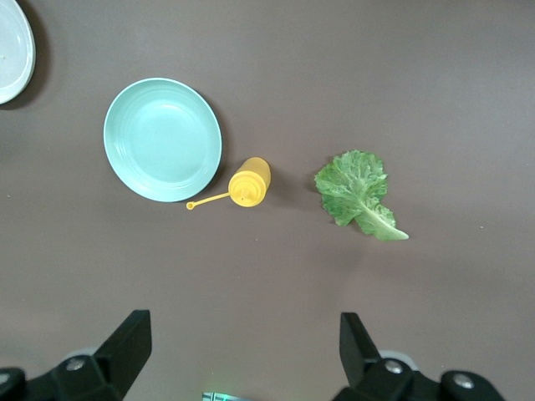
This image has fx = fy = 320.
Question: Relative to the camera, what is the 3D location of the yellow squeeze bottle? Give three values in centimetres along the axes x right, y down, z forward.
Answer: (-2.5, -2.3, 40.3)

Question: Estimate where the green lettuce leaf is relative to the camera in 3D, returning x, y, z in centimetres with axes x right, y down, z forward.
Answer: (13.3, -2.6, 52.0)

